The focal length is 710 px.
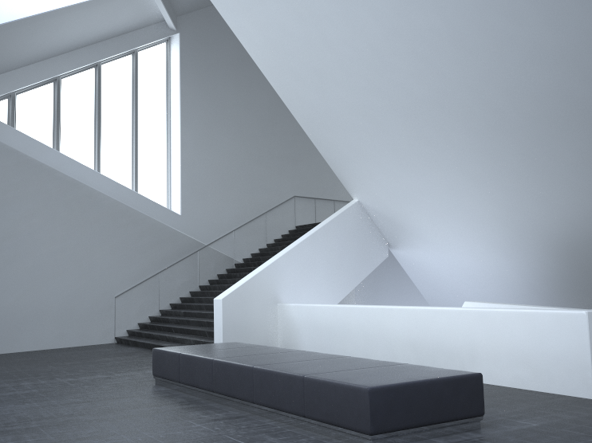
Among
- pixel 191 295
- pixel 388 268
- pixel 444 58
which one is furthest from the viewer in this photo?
pixel 388 268

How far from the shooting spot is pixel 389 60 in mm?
12024

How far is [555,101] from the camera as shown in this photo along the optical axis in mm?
9926

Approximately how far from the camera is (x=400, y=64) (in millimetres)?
11902

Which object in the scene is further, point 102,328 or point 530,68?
point 102,328

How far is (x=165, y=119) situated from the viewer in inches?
889

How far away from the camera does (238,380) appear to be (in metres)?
8.87

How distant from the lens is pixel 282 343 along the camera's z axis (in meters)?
15.6

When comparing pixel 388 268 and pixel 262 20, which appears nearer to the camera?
pixel 262 20

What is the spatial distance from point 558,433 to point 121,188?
15779mm

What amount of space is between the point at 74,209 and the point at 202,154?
4.91 m

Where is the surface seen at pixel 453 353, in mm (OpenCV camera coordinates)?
(2438, 2039, 10979)

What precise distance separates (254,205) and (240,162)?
61.8 inches

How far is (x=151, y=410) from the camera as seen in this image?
9049 millimetres

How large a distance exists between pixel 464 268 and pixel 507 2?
997cm

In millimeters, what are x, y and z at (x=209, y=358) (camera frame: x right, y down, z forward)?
(-1165, 1852, 9646)

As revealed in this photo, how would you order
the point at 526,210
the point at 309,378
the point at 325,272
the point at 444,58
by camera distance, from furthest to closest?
the point at 325,272
the point at 526,210
the point at 444,58
the point at 309,378

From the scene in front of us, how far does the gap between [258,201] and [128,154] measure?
16.4ft

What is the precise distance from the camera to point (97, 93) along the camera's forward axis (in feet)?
68.0

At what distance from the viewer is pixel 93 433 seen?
7.80m

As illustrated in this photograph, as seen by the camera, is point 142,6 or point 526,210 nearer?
point 526,210

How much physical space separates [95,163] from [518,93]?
13691mm

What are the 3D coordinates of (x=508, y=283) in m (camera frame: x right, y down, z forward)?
(5.06, 1.47, 16.79)
